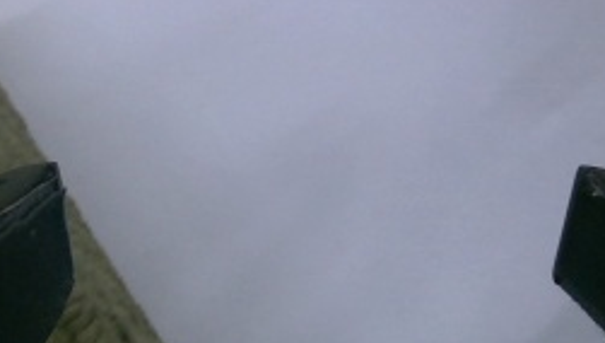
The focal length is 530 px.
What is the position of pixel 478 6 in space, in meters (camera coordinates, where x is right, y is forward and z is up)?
(0.097, 0.299, 0.091)

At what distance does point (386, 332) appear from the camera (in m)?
0.22

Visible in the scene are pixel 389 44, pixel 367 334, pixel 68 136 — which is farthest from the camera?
pixel 389 44

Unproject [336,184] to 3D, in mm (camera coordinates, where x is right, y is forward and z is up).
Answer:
(16, 248, -6)

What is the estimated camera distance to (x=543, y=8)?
0.985 feet

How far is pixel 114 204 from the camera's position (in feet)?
0.78

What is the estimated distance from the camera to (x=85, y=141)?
25.2 centimetres

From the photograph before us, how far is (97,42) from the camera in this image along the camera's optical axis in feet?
0.91

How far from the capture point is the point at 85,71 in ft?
0.89

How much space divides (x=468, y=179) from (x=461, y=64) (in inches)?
2.64

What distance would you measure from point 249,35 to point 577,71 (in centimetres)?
17.4

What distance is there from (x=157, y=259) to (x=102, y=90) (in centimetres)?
9.6

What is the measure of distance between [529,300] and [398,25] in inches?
6.14

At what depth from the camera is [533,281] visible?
232 mm

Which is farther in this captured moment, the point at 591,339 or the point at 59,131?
the point at 59,131

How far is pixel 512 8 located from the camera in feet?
0.98

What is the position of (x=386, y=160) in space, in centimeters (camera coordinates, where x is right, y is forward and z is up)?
(4.0, 25.5, 0.5)

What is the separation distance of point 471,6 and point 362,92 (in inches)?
3.38

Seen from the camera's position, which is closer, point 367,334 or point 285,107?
point 367,334

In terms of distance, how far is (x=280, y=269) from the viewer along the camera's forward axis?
22.9 centimetres

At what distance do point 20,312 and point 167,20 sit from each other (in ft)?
0.77

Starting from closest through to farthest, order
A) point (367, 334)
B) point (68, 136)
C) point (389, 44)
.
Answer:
point (367, 334), point (68, 136), point (389, 44)

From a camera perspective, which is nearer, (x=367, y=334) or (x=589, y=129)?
(x=367, y=334)
